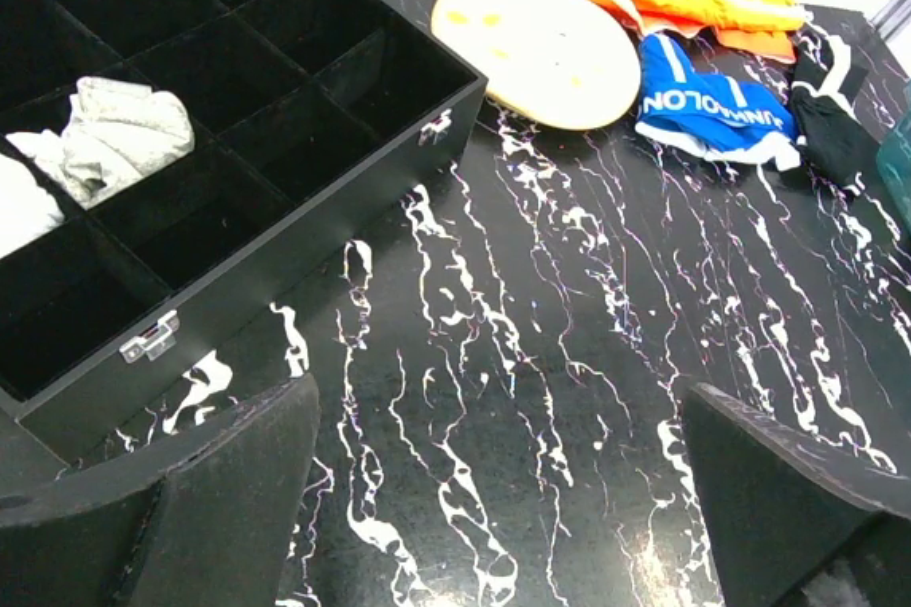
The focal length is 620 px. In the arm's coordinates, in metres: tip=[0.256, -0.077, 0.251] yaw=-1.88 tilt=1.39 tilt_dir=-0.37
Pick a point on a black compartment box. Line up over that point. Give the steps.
Black compartment box: at (325, 104)
Spot straight below the gripper: (378, 552)
Offset right in the picture ≈ -0.072 m
Offset up in the picture ≈ 0.276 m
Picture right, in the arm's axes = (cos(yaw), sin(yaw)) = (cos(-1.88), sin(-1.88)) = (-0.304, -0.953)
Picture up, in the arm's axes = (-sin(yaw), cos(yaw)) = (0.953, -0.304)
Move = offset right * picture right + offset up * picture up = -0.072 * (-0.304, -0.953) + 0.276 * (0.953, -0.304) = (0.285, -0.015) m
New position = tip + move = (0.256, -0.077) + (0.285, -0.015) = (0.541, -0.092) m
Length of the move = sqrt(0.285^2 + (-0.015)^2) = 0.285 m
Lined up already (within 0.02 m)? 0.285 >= 0.02, so no
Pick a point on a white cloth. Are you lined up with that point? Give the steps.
White cloth: at (128, 131)
Spot straight below the gripper: (378, 552)
Offset right in the picture ≈ -0.176 m
Offset up in the picture ≈ 0.213 m
Picture right, in the arm's axes = (cos(yaw), sin(yaw)) = (cos(-1.88), sin(-1.88)) = (-0.304, -0.953)
Picture up, in the arm's axes = (-sin(yaw), cos(yaw)) = (0.953, -0.304)
Move = offset right * picture right + offset up * picture up = -0.176 * (-0.304, -0.953) + 0.213 * (0.953, -0.304) = (0.256, 0.103) m
New position = tip + move = (0.256, -0.077) + (0.256, 0.103) = (0.512, 0.026) m
Length of the move = sqrt(0.256^2 + 0.103^2) = 0.276 m
Lined up (within 0.02 m)? 0.276 >= 0.02, so no
